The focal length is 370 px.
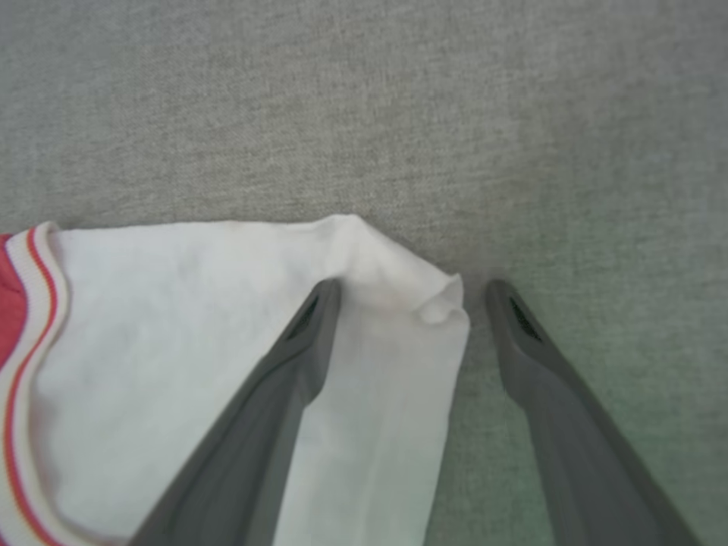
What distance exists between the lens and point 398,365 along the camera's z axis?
95 millimetres

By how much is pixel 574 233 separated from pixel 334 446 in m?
0.082

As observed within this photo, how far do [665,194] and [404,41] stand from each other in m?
0.076

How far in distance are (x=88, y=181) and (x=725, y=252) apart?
18.0 cm

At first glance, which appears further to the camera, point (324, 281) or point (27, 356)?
point (27, 356)

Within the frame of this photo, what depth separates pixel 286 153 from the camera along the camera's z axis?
0.105 m

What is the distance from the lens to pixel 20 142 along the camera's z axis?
135 millimetres

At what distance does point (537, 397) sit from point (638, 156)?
2.44 inches

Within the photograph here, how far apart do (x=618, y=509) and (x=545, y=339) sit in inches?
1.37

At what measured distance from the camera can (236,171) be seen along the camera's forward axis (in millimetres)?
109

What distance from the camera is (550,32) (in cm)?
8.5

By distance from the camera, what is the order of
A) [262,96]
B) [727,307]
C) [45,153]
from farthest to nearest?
[45,153] → [262,96] → [727,307]

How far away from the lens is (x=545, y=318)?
87 mm

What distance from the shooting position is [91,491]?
121 millimetres

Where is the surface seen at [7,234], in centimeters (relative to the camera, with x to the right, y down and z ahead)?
(-11.9, -1.3, 13.2)

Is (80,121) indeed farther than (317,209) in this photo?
Yes

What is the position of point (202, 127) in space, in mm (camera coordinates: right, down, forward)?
(-47, -43, 112)

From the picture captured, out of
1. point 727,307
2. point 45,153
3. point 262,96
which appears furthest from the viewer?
point 45,153

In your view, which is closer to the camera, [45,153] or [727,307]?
[727,307]

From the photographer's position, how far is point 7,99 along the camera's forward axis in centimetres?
13.8

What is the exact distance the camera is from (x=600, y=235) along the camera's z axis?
83 mm

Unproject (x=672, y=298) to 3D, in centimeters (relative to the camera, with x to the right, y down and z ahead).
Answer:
(7.3, 0.6, 7.9)

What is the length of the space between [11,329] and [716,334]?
7.91 inches
